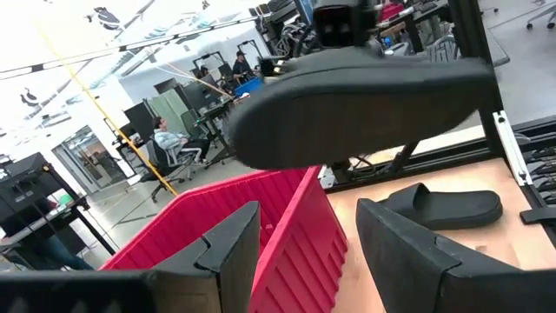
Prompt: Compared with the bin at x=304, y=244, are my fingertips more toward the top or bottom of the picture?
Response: top

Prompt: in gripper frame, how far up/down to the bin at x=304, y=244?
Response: down 8.5 in

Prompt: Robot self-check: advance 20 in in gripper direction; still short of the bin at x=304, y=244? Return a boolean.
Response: false

